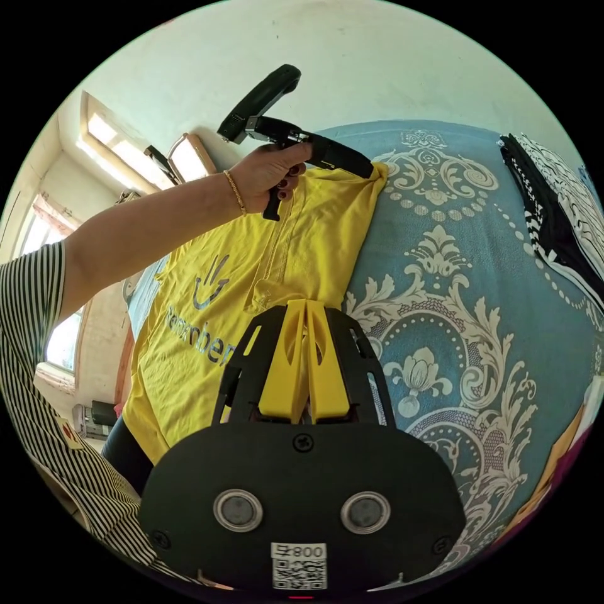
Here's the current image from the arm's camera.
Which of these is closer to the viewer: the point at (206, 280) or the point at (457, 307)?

the point at (457, 307)

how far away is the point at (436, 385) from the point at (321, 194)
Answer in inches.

14.7in

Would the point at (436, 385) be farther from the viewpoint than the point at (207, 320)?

no

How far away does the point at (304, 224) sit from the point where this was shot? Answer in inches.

11.9in

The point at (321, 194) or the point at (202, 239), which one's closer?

the point at (321, 194)

